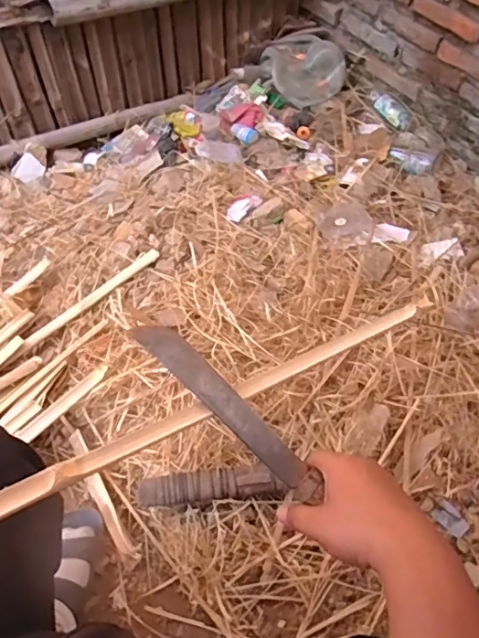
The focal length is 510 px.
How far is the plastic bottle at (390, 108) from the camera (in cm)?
141.6
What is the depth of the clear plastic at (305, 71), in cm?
149.6
